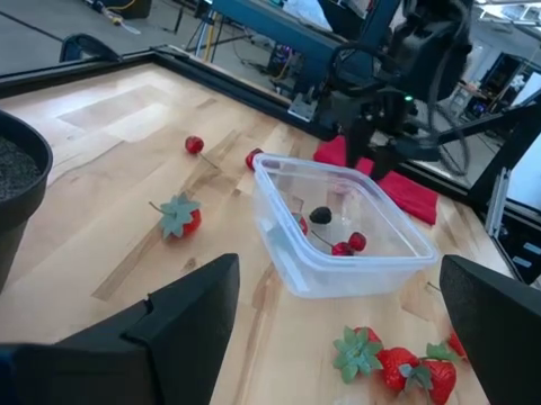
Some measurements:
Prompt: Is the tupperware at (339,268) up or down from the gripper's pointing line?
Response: down

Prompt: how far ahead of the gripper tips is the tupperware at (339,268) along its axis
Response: 170 mm

